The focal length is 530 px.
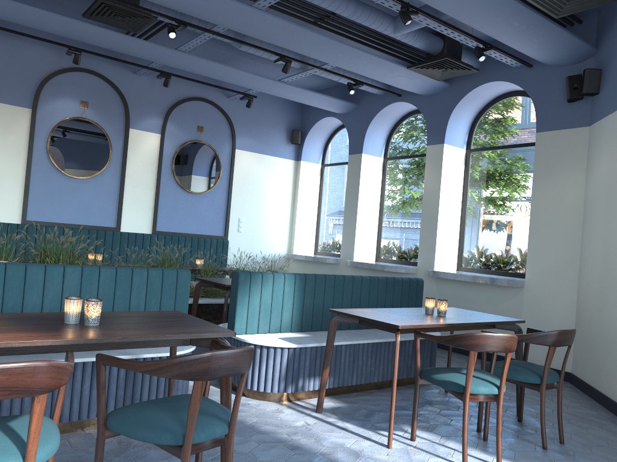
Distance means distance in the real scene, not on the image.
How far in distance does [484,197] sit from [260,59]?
3.85m

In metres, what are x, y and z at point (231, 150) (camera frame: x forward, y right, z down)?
(8.91, -1.28, -1.34)

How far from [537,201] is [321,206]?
453 cm

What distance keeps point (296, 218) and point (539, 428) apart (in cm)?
624

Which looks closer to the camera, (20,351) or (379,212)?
(20,351)

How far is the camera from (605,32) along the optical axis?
5377 mm

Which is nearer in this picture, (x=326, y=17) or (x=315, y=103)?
(x=326, y=17)

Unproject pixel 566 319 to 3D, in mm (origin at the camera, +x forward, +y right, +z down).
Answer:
(5630, 2714, 936)

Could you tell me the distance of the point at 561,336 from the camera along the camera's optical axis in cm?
351

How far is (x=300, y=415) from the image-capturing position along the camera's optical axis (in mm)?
3776

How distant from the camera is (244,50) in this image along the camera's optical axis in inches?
261

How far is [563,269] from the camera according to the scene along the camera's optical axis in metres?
5.70

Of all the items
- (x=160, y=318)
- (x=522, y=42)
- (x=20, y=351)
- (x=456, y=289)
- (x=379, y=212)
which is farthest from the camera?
(x=379, y=212)

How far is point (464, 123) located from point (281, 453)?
549 centimetres

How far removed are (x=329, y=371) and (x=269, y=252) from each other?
5.31 metres

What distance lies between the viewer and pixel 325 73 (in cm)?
733

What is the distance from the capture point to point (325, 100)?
27.0 feet

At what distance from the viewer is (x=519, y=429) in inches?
153

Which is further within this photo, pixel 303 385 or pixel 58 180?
pixel 58 180

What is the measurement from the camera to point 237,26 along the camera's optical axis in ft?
18.1

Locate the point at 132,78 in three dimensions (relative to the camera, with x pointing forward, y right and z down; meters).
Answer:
(7.88, -2.59, -2.25)

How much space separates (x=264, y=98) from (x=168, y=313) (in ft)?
22.3

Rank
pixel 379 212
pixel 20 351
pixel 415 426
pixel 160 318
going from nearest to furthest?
1. pixel 20 351
2. pixel 160 318
3. pixel 415 426
4. pixel 379 212
